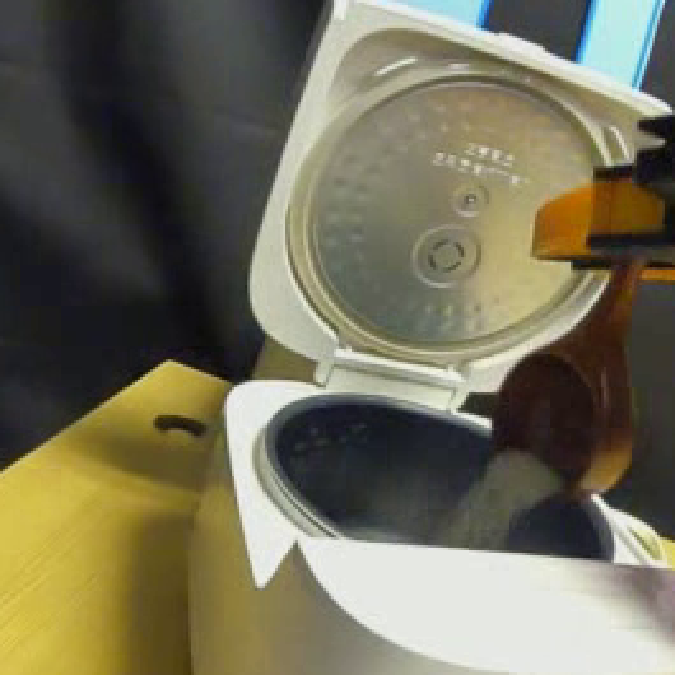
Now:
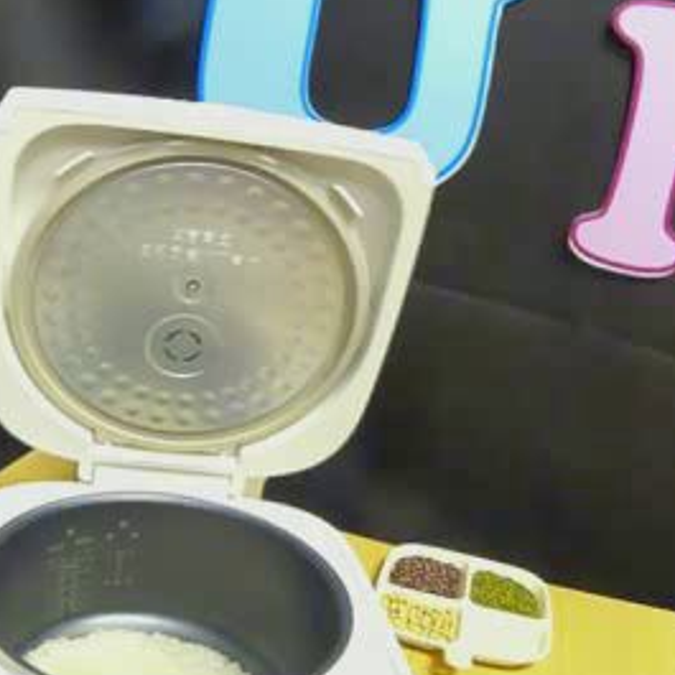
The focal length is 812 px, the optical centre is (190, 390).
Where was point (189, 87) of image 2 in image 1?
hidden
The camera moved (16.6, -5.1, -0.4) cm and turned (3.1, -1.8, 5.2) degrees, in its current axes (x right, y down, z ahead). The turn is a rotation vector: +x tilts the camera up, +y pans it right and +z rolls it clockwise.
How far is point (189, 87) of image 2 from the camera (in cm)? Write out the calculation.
Match in image 1: hidden, so can't triangulate
Depth ≈ 77.1 cm
